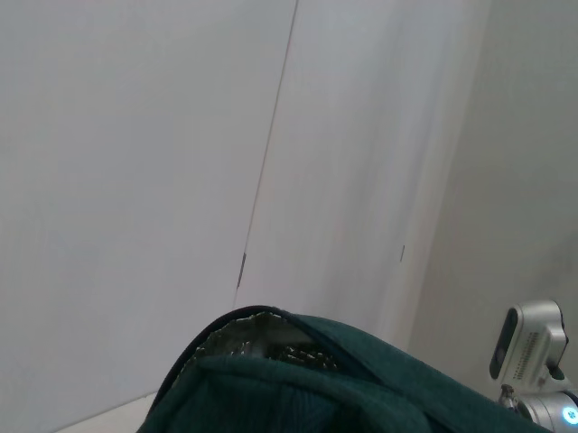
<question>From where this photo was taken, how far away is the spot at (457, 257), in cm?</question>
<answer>147.3 cm</answer>
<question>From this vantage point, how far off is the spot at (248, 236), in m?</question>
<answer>0.635 m</answer>
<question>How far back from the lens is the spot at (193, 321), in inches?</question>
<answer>22.8 in</answer>
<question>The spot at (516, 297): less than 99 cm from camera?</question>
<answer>No</answer>
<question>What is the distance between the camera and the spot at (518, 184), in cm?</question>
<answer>141.7 cm</answer>
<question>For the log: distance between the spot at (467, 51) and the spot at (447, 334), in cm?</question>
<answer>72.4 cm</answer>
